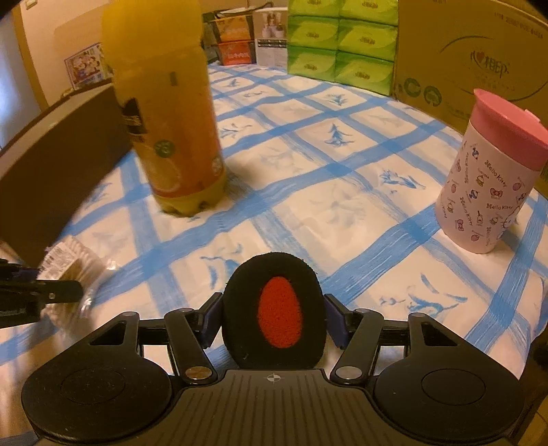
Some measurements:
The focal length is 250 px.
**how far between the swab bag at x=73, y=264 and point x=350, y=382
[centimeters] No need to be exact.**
Around 23 centimeters.

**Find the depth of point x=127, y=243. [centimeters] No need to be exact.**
About 24 centimeters.

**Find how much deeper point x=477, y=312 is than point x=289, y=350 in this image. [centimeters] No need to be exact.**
Looks like 4 centimeters.

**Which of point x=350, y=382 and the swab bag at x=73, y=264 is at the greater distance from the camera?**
It would be the swab bag at x=73, y=264.

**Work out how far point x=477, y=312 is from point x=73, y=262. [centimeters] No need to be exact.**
Just about 35 centimeters.

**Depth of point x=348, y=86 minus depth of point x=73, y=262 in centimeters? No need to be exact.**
I'd say 31 centimeters.

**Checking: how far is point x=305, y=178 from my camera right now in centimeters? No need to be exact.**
Roughly 28 centimeters from the viewpoint.

